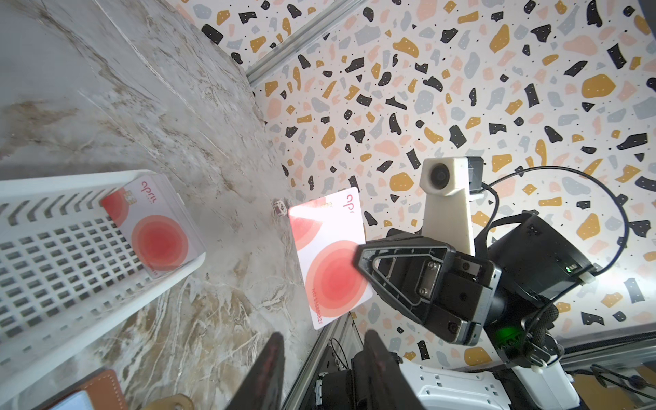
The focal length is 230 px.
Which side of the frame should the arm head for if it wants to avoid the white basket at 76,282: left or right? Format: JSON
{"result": "right"}

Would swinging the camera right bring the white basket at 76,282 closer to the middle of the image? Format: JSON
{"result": "no"}

